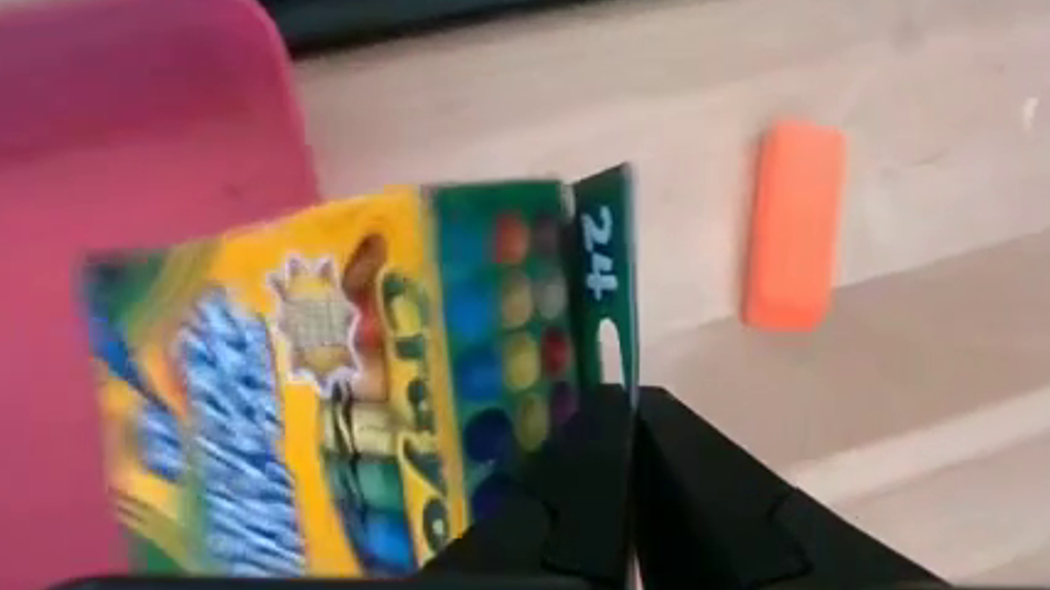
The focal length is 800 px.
How long is the orange eraser in actual size (m)? Leave out the unit. 0.061
What would you say the width of the orange eraser is (m)? Leave out the unit. 0.024
